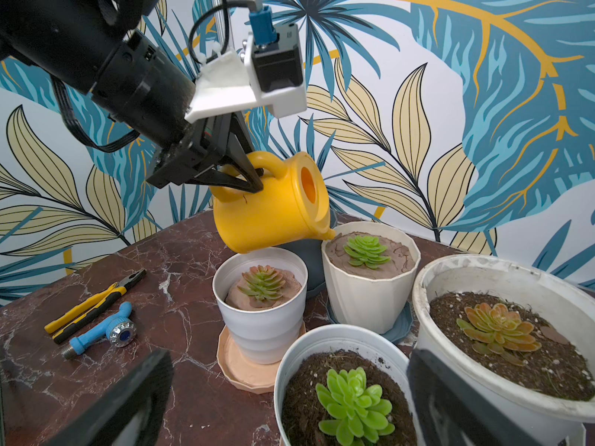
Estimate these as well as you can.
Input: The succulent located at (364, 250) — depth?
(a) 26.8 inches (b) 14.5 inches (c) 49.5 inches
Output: (b) 14.5 inches
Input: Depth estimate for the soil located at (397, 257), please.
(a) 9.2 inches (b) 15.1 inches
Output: (b) 15.1 inches
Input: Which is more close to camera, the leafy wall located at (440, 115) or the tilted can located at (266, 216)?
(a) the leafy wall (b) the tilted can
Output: (b) the tilted can
